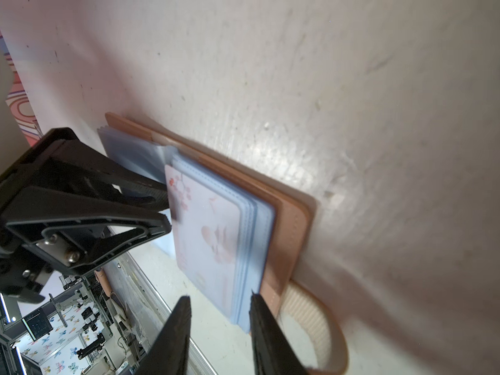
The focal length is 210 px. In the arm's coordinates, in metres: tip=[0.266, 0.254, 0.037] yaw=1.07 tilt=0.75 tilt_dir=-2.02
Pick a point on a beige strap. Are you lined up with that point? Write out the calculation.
Beige strap: at (316, 324)
Going straight down, the gripper lands at: (256, 272)
Gap right in the picture ≈ 0.033 m
Gap up in the picture ≈ -0.010 m
Picture right, in the arm's axes = (cos(yaw), sin(yaw)) = (cos(1.07), sin(1.07)) = (0.480, 0.877)
Picture up, in the arm's axes = (-sin(yaw), cos(yaw)) = (-0.877, 0.480)
Move = gap right × picture right + gap up × picture up = 0.033 × (0.480, 0.877) + (-0.010) × (-0.877, 0.480) = (0.025, 0.024) m
New position = tip + move = (0.266, 0.254) + (0.025, 0.024) = (0.291, 0.278) m
Length of the move = √(0.025² + 0.024²) = 0.035 m
Lined up (within 0.02 m)? 0.035 ≥ 0.02, so no
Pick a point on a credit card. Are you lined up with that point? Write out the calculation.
Credit card: at (208, 227)
Going straight down, the gripper lands at: (256, 272)
Gap right in the picture ≈ -0.034 m
Gap up in the picture ≈ 0.011 m
Picture right, in the arm's axes = (cos(yaw), sin(yaw)) = (cos(1.07), sin(1.07)) = (0.480, 0.877)
Picture up, in the arm's axes = (-sin(yaw), cos(yaw)) = (-0.877, 0.480)
Move = gap right × picture right + gap up × picture up = -0.034 × (0.480, 0.877) + 0.011 × (-0.877, 0.480) = (-0.026, -0.025) m
New position = tip + move = (0.266, 0.254) + (-0.026, -0.025) = (0.240, 0.229) m
Length of the move = √((-0.026)² + (-0.025)²) = 0.036 m
Lined up (within 0.02 m)? 0.036 ≥ 0.02, so no
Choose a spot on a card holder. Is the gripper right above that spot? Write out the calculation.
Card holder: at (289, 221)
Going straight down, the gripper lands at: (256, 272)
Gap right in the picture ≈ 0.012 m
Gap up in the picture ≈ 0.037 m
Picture right, in the arm's axes = (cos(yaw), sin(yaw)) = (cos(1.07), sin(1.07)) = (0.480, 0.877)
Picture up, in the arm's axes = (-sin(yaw), cos(yaw)) = (-0.877, 0.480)
Move = gap right × picture right + gap up × picture up = 0.012 × (0.480, 0.877) + 0.037 × (-0.877, 0.480) = (-0.027, 0.028) m
New position = tip + move = (0.266, 0.254) + (-0.027, 0.028) = (0.239, 0.282) m
Length of the move = √((-0.027)² + 0.028²) = 0.039 m
Lined up (within 0.02 m)? 0.039 ≥ 0.02, so no
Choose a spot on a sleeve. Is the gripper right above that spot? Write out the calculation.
Sleeve: at (257, 227)
Going straight down, the gripper lands at: (256, 272)
Gap right in the picture ≈ -0.001 m
Gap up in the picture ≈ 0.028 m
Picture right, in the arm's axes = (cos(yaw), sin(yaw)) = (cos(1.07), sin(1.07)) = (0.480, 0.877)
Picture up, in the arm's axes = (-sin(yaw), cos(yaw)) = (-0.877, 0.480)
Move = gap right × picture right + gap up × picture up = -0.001 × (0.480, 0.877) + 0.028 × (-0.877, 0.480) = (-0.025, 0.013) m
New position = tip + move = (0.266, 0.254) + (-0.025, 0.013) = (0.241, 0.267) m
Length of the move = √((-0.025)² + 0.013²) = 0.028 m
Lined up (within 0.02 m)? 0.028 ≥ 0.02, so no
